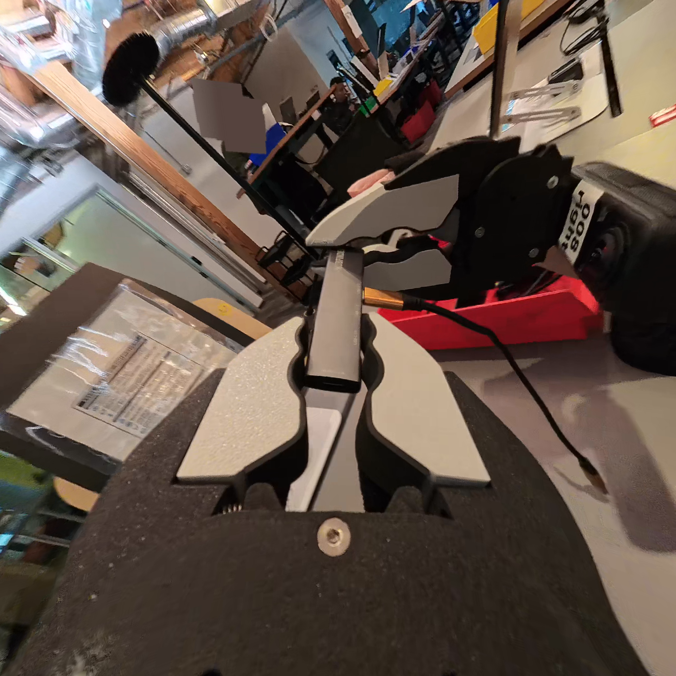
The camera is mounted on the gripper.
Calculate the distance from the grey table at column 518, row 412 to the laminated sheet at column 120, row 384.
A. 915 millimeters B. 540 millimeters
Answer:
B
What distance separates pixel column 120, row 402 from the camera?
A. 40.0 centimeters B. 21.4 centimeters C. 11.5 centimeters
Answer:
A
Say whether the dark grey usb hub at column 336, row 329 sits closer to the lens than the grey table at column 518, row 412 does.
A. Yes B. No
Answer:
A
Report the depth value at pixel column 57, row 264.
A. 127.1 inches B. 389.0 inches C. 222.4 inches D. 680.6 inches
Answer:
A
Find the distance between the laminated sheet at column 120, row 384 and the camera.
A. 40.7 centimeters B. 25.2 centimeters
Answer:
A
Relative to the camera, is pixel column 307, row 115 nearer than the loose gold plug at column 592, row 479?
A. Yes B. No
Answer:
B
